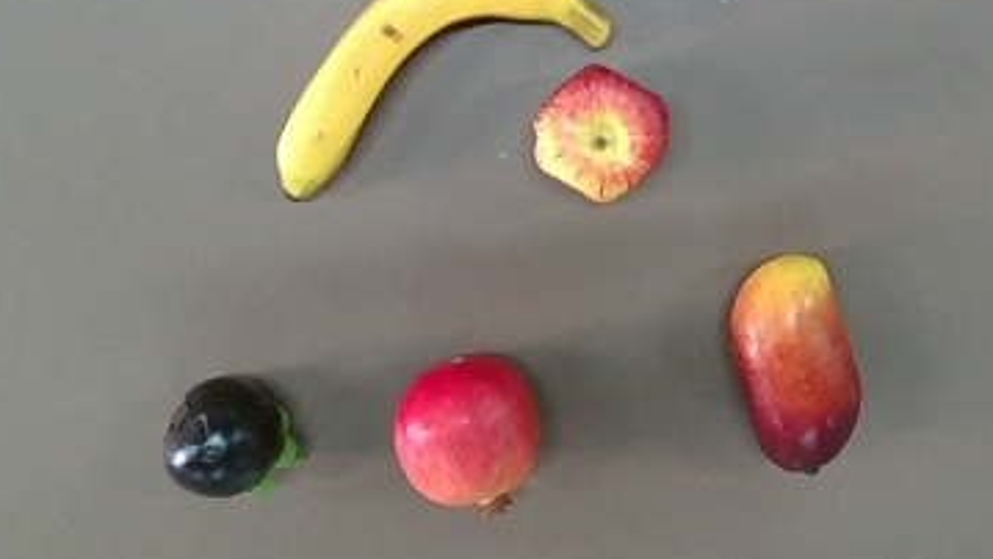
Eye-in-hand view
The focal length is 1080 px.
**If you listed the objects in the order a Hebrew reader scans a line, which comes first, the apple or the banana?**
the apple

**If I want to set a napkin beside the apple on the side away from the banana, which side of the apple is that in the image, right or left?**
right

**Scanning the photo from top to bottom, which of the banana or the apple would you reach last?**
the apple

